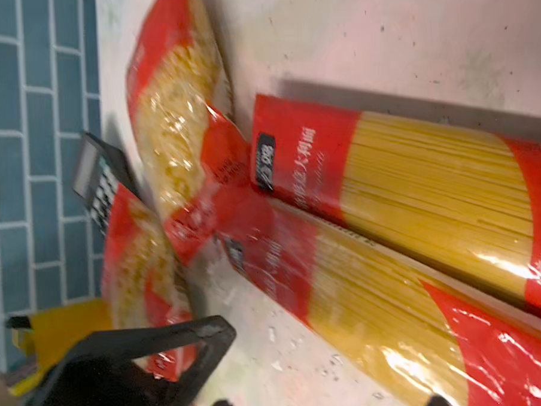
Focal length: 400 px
For point 295,281 versus point 252,307, closer to the camera is point 295,281.
For point 166,28 versus point 207,287, closer to the camera is point 166,28.
For point 55,298 versus point 446,73, closer to the camera is point 446,73.
The segment joining point 152,17 and point 207,287 has a length of 24.7 cm.
Point 152,17 sits 37.2 cm from the camera.
The direct distance between point 55,298 and point 295,281 works out to 57.3 cm.
